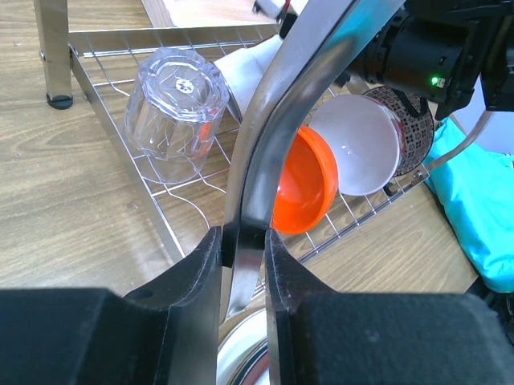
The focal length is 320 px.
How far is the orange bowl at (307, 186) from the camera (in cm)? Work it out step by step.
Physical span: about 9.4 cm
Edges: (291, 234), (323, 140)
Span in pixels = sqrt((323 - 291)^2 + (234 - 140)^2) = 99 px
Distance = focal length * physical span / span in pixels = 320 * 9.4 / 99 = 30.4 cm
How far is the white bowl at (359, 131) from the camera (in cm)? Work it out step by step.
Physical span: about 11.0 cm
Edges: (340, 96), (382, 186)
Span in pixels = sqrt((382 - 340)^2 + (186 - 96)^2) = 99 px
Distance = focal length * physical span / span in pixels = 320 * 11.0 / 99 = 35.6 cm
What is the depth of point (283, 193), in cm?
31.4
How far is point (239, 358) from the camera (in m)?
0.28
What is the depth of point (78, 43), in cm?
30.8
